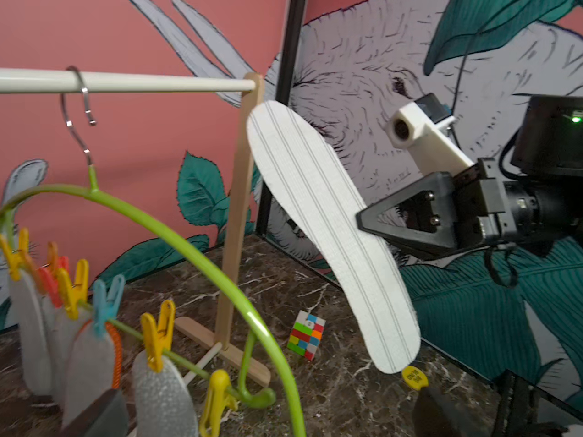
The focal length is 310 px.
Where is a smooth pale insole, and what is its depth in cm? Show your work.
Location: (303, 173)
Edges: (262, 104), (414, 357)
Size in the image = sqrt((414 - 262)^2 + (357 - 104)^2) = 295 px
True size ≈ 24.7 cm
Distance = focal length * true size / size in the image = 310 * 24.7 / 295 = 26.0 cm
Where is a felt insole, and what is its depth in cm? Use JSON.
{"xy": [22, 289], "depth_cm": 35.9}
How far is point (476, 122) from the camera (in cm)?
61.6
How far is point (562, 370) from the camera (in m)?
0.613
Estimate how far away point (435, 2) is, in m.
0.621
